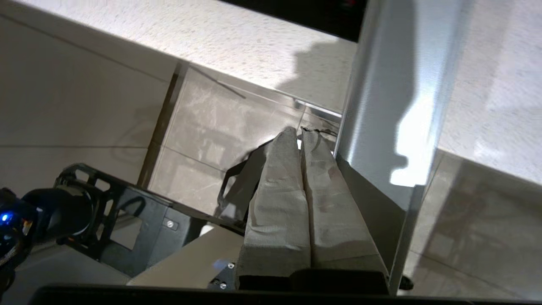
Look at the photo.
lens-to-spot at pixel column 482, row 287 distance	1084 mm
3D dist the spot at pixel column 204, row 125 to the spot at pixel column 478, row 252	1309 mm
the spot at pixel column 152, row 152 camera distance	1398 mm
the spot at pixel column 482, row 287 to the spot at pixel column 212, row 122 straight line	1357 mm
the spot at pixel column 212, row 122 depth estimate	1345 mm
